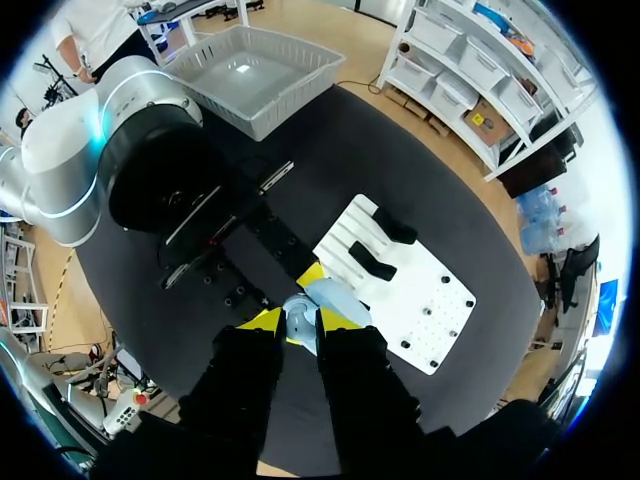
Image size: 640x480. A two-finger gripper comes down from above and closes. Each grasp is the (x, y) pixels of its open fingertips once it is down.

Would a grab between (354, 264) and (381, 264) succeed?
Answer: No

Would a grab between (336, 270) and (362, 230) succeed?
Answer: Yes

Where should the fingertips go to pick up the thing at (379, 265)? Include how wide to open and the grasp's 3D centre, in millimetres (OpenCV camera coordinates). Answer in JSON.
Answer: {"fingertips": [[357, 275], [374, 251]], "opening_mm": 41, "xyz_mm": [80, 41, 280]}

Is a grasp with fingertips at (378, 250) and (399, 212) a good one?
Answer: Yes

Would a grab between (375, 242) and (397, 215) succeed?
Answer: Yes

